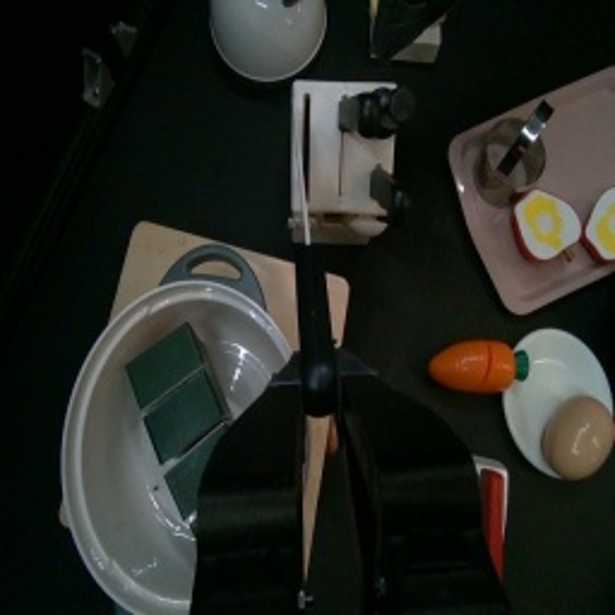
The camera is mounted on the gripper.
Input: Estimate how far from the lens the carrot at x=474, y=366 is.
Output: 308 mm
Input: What length does the carrot at x=474, y=366 have?
Output: 80 mm
Input: Please report the distance between the lens and the pink tray at x=580, y=138.
Output: 369 mm
